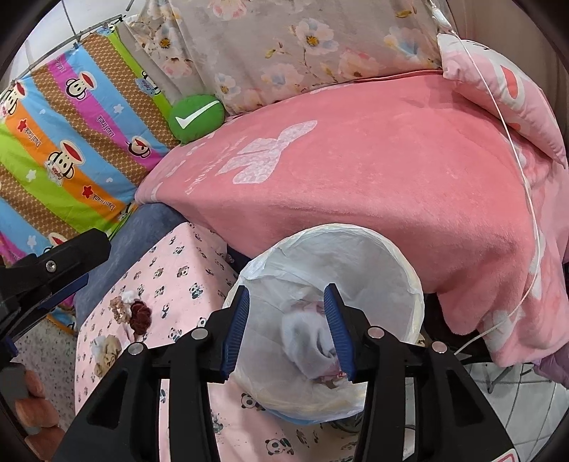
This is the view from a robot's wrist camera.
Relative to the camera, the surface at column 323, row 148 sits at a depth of 408mm.
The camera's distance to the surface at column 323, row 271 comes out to 364mm.
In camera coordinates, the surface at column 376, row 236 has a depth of 257mm.
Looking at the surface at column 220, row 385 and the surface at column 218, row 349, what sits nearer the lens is the surface at column 218, row 349.
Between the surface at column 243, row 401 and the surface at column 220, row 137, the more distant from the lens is the surface at column 220, row 137.
